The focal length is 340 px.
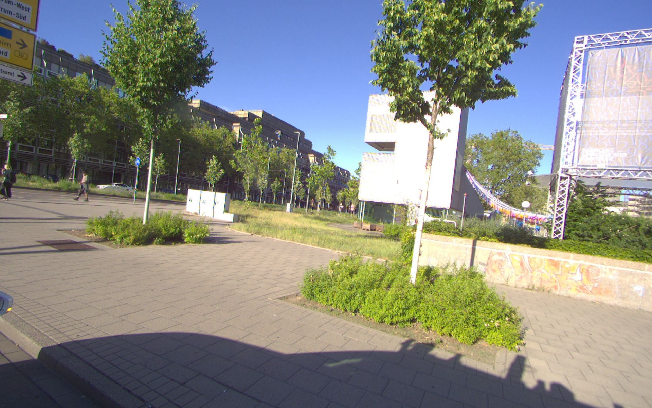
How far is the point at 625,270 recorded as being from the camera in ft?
22.6

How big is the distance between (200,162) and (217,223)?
58764 millimetres

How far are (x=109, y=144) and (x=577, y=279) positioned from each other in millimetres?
75840

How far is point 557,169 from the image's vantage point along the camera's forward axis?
14284mm

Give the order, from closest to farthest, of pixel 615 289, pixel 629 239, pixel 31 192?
pixel 615 289 < pixel 629 239 < pixel 31 192

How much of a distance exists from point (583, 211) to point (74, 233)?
17853 mm

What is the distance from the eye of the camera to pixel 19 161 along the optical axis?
52069 mm

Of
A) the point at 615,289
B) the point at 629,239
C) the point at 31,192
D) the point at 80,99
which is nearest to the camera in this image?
the point at 615,289

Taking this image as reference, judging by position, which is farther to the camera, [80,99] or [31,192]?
[80,99]

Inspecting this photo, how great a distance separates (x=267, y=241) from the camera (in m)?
10.7

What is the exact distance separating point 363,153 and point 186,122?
92.1 ft

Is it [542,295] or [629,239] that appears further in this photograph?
[629,239]

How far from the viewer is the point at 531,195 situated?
6789 cm

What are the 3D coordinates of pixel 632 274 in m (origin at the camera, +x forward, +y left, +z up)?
(6.83, -6.22, -1.21)

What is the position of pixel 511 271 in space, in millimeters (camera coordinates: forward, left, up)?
(7890, -4324, -1331)

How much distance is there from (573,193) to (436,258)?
10.8 meters

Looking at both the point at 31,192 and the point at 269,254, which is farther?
the point at 31,192

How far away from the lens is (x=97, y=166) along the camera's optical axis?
62.4m

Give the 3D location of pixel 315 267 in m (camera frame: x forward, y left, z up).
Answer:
(7.38, 0.26, -1.15)

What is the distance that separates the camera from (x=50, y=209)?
43.5 feet

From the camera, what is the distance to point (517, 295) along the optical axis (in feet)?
22.6

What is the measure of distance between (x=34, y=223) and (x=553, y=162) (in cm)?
2119

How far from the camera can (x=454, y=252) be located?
8525 millimetres
